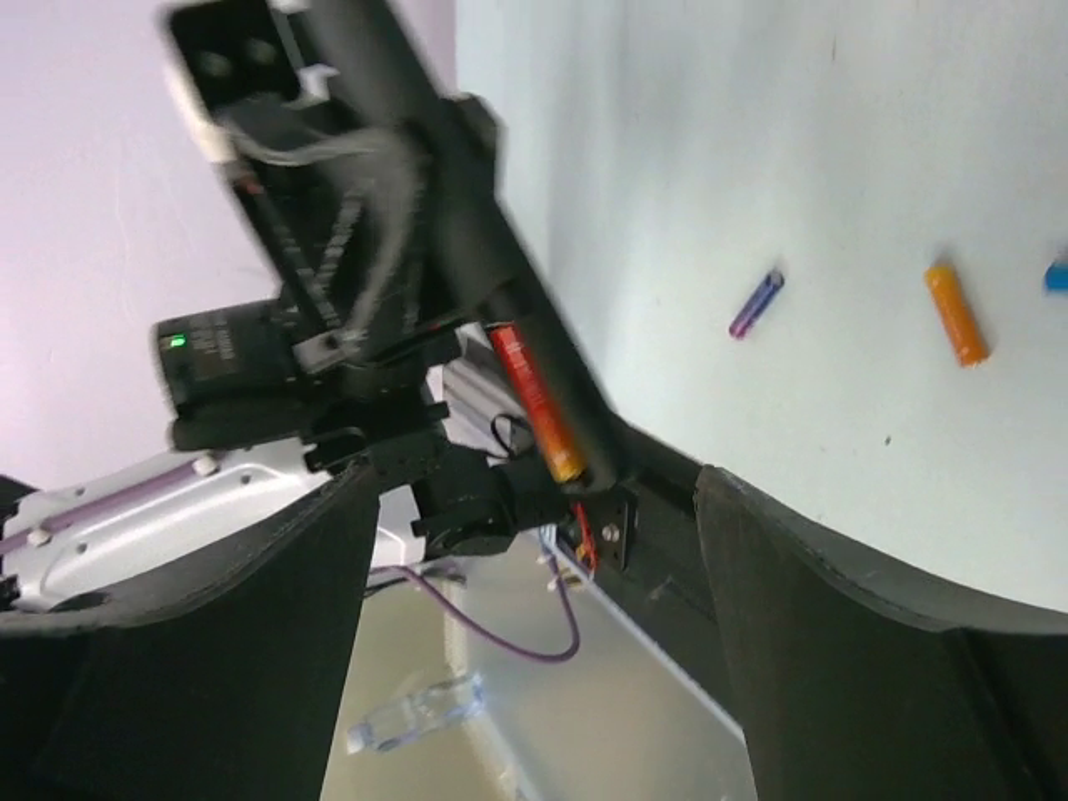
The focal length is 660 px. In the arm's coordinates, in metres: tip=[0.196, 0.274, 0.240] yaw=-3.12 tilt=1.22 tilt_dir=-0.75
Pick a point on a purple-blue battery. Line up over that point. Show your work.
Purple-blue battery: at (773, 282)
Spot straight below the gripper: (605, 467)
Error right in the image ≈ -0.131 m (as if seen from straight overhead; perspective puts the point's pixel right of the landing spot)
Error up in the image ≈ 0.047 m
Image right, in the arm's axes = (cos(yaw), sin(yaw)) = (cos(-3.12), sin(-3.12)) = (-1.000, -0.022)
Image up, in the arm's axes = (-sin(yaw), cos(yaw)) = (0.022, -1.000)
Move = error right · image right + error up · image up = -0.131 · (-1.000, -0.022) + 0.047 · (0.022, -1.000) = (0.132, -0.044) m
Target = tip + move = (0.196, 0.274) + (0.132, -0.044) = (0.328, 0.230) m
Distance to move = √(0.132² + (-0.044)²) = 0.139 m
Lined up already (within 0.02 m)? 0.139 ≥ 0.02, so no
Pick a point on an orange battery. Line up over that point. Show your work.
Orange battery: at (962, 329)
Spot straight below the gripper: (605, 467)
Error right in the image ≈ -0.031 m (as if seen from straight overhead; perspective puts the point's pixel right of the landing spot)
Error up in the image ≈ 0.027 m
Image right, in the arm's axes = (cos(yaw), sin(yaw)) = (cos(-3.12), sin(-3.12)) = (-1.000, -0.022)
Image up, in the arm's axes = (-sin(yaw), cos(yaw)) = (0.022, -1.000)
Move = error right · image right + error up · image up = -0.031 · (-1.000, -0.022) + 0.027 · (0.022, -1.000) = (0.032, -0.026) m
Target = tip + move = (0.196, 0.274) + (0.032, -0.026) = (0.228, 0.248) m
Distance to move = √(0.032² + (-0.026)²) = 0.041 m
Lined up already (within 0.02 m)? 0.041 ≥ 0.02, so no
